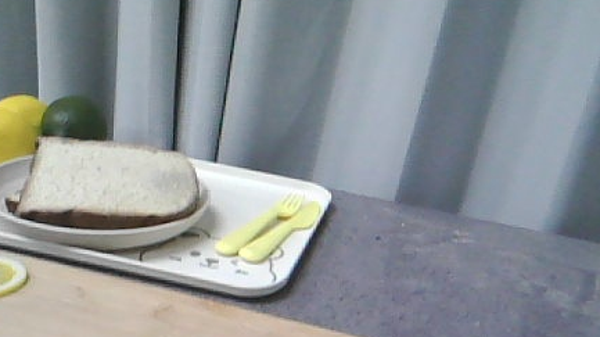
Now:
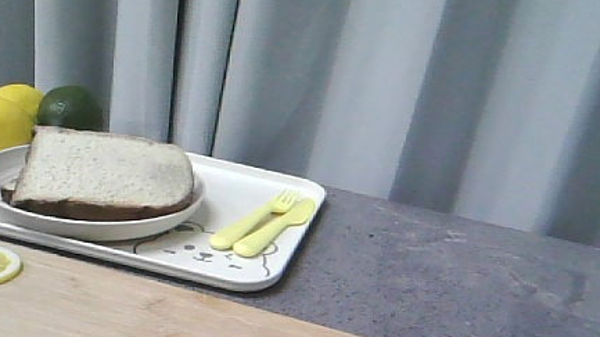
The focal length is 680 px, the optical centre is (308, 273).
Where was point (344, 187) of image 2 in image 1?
[349, 190]
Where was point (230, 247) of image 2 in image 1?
[236, 253]
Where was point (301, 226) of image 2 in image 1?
[307, 230]
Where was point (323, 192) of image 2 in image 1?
[328, 195]
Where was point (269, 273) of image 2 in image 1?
[276, 278]
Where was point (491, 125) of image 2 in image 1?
[496, 124]
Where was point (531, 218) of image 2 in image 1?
[540, 217]
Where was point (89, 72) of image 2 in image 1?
[92, 82]
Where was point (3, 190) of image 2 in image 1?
[8, 201]
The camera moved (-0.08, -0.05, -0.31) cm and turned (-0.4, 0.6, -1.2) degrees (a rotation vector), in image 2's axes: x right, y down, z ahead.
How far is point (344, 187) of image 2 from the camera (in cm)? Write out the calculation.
Match in image 1: (349, 190)
Lens distortion: small
Corrected for the turn = (349, 190) rotated by (0.4, -0.6, 1.2) degrees = (344, 186)
Disparity in y = 186 - 187 = -1 px, too small to triangulate
Depth: about 83.5 cm
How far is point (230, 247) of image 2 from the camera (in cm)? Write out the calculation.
Match in image 1: (236, 253)
Lens distortion: small
Corrected for the turn = (236, 253) rotated by (0.4, -0.6, 1.2) degrees = (229, 247)
Disparity in x = 229 - 230 = -1 px, too small to triangulate
Depth: about 59.8 cm
